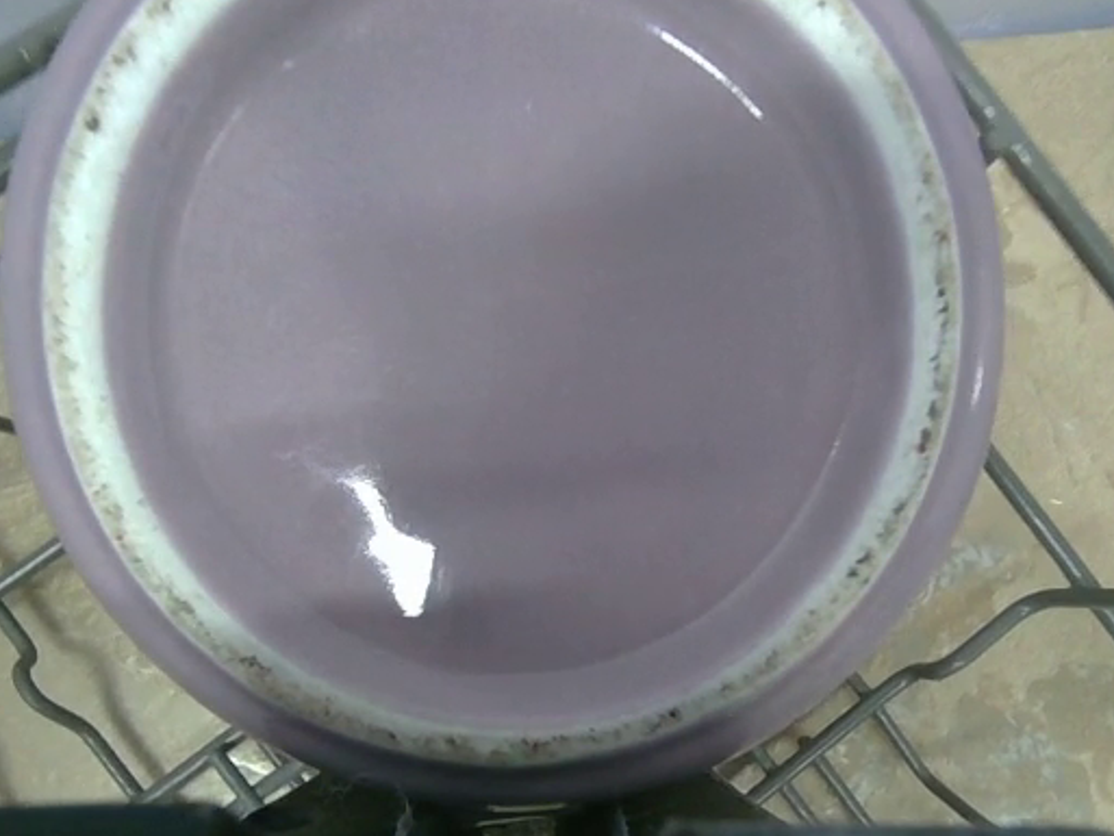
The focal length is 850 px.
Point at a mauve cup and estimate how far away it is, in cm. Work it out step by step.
Pixel: (502, 355)
Edge pixels: (11, 395), (993, 395)
Size in pixels = 993 - 11 = 982 px
Real size ≈ 9.6 cm
Depth = focal length × real size / size in pixels = 850 × 9.6 / 982 = 8.3 cm
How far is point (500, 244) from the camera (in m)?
0.090
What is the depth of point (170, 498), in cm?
8.4
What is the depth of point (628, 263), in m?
0.090
